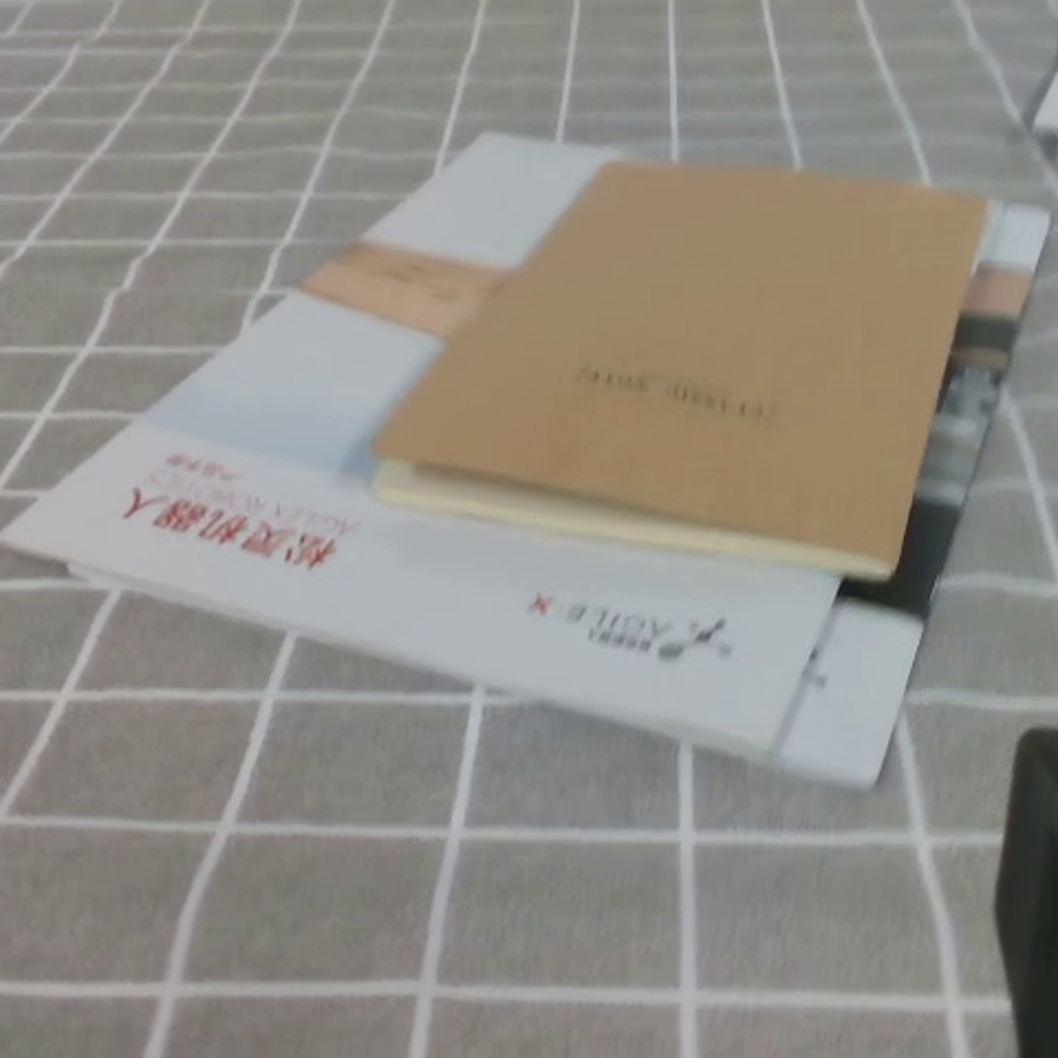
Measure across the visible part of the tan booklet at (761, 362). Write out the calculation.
True span: about 14.4 cm
Edges: (468, 318), (938, 389)
Apparent span = sqrt((938 - 468)^2 + (389 - 318)^2) = 475 px
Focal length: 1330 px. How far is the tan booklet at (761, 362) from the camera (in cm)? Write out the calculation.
Distance = focal length * true span / apparent span = 1330 * 14.4 / 475 = 40.3 cm
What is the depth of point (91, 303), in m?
0.458
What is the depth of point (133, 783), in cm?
29.5
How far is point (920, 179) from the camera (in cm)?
52.2
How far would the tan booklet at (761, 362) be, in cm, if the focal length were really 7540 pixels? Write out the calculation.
Distance = focal length * true span / apparent span = 7540 * 14.4 / 475 = 228.6 cm
